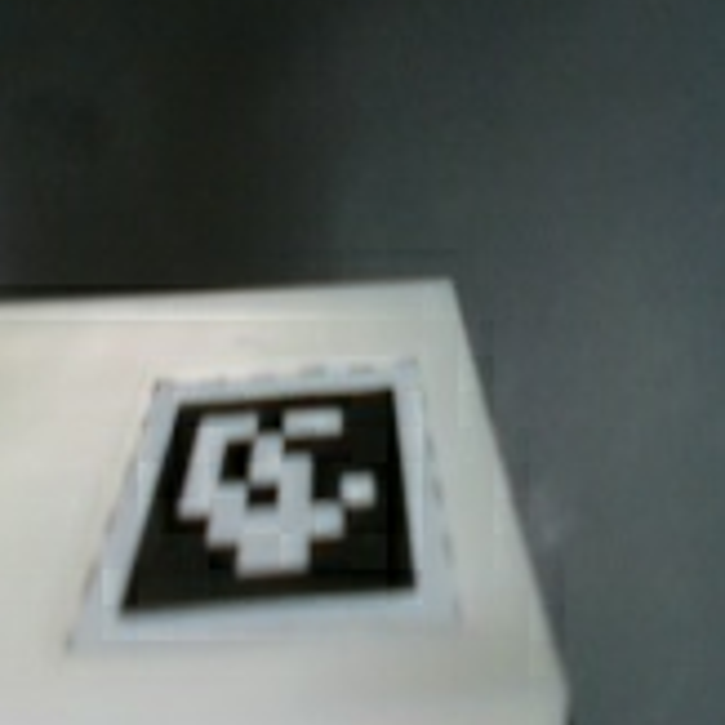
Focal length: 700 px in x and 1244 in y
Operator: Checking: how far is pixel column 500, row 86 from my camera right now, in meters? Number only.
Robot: 0.130
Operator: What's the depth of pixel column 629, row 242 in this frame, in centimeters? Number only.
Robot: 13.9
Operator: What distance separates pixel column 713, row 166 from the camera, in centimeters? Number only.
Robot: 13.7
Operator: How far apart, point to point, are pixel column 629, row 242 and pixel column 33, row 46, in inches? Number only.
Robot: 4.4
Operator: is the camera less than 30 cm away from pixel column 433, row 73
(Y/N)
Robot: Y
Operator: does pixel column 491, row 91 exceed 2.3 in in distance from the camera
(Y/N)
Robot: Y
